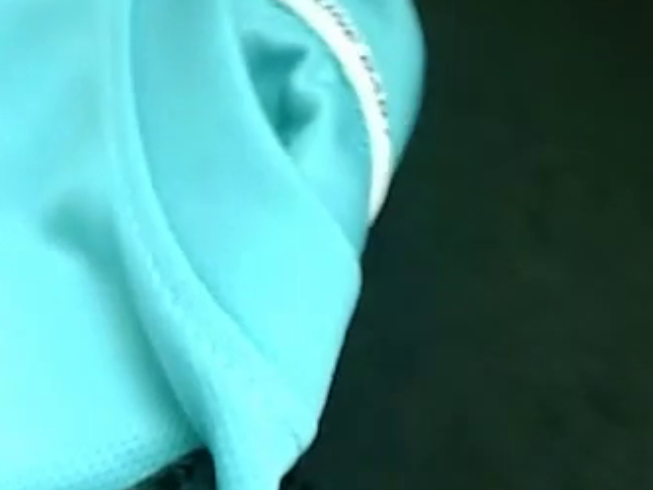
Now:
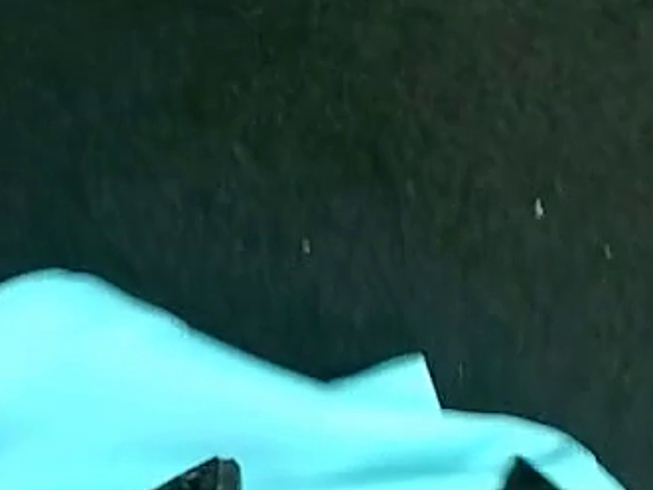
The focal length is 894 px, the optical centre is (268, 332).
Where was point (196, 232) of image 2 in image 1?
out of view
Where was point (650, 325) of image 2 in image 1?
out of view
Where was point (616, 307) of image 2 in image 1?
out of view
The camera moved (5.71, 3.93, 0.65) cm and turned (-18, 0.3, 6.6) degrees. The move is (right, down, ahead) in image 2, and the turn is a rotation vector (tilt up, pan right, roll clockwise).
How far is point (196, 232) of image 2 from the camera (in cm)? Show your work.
Same point in image 1: out of view, so can't triangulate
Depth ≈ 18.6 cm
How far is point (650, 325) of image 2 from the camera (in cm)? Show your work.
Same point in image 1: out of view, so can't triangulate
Depth ≈ 18.8 cm
